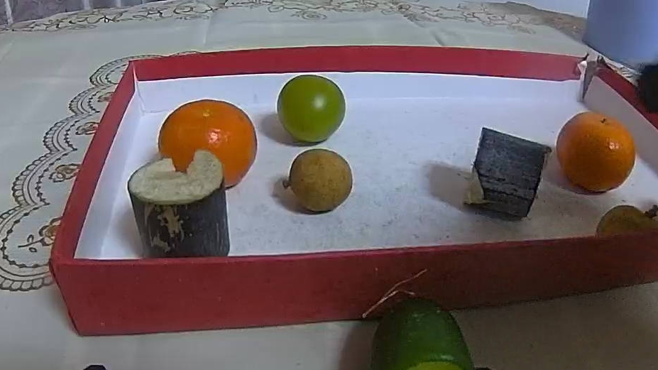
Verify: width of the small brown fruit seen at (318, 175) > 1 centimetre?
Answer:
Yes
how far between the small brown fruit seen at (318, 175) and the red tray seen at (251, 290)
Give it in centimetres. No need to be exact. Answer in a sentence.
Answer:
distance from the small brown fruit seen at (318, 175) to the red tray seen at (251, 290) is roughly 7 centimetres
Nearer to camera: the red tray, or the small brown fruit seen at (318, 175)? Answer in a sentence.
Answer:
Depth-wise, of the red tray and the small brown fruit seen at (318, 175), the nearer is the red tray.
